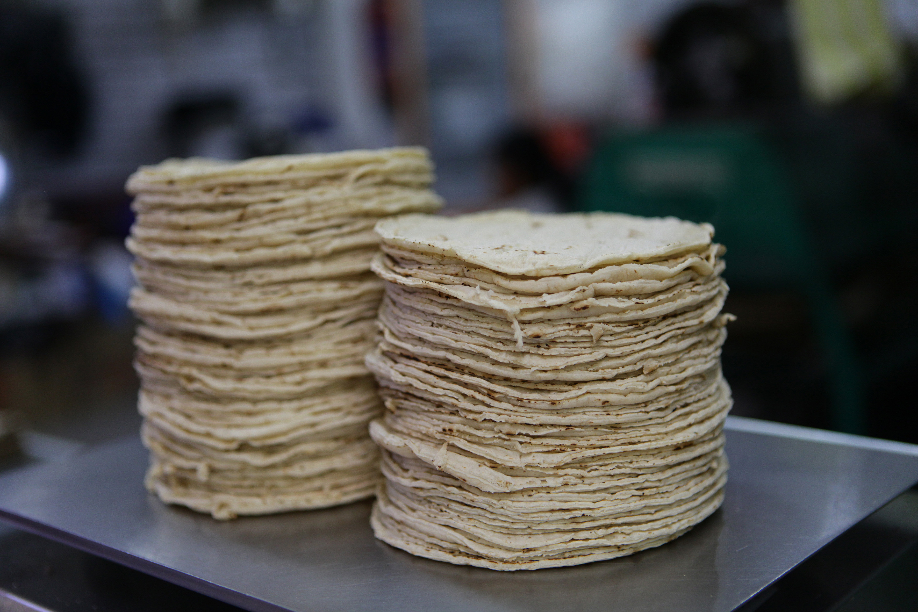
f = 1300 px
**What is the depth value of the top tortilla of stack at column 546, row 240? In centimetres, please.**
56.1 cm

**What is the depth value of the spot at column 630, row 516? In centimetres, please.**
54.2 cm

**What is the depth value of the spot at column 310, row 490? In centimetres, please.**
61.0 cm

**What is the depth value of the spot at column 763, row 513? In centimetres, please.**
58.2 cm

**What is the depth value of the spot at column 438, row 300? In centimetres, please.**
54.0 cm

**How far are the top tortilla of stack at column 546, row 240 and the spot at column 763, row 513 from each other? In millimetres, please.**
157 mm

